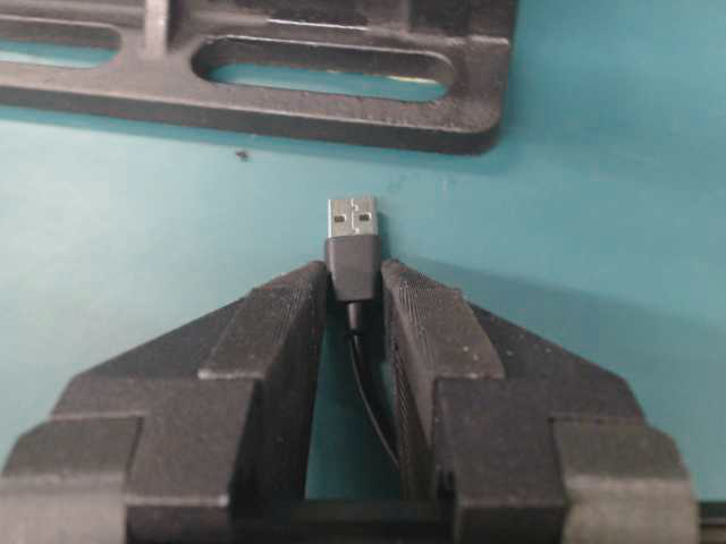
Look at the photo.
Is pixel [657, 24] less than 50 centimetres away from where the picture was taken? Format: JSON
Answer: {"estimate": true}
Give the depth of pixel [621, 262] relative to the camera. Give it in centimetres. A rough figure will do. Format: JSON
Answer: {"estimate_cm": 18}
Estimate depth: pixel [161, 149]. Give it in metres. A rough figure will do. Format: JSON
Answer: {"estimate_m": 0.19}
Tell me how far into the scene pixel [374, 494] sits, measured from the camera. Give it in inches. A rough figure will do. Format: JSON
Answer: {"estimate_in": 6}
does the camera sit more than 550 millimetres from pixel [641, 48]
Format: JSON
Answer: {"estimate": false}
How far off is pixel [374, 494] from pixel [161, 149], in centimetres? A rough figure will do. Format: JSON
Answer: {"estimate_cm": 10}
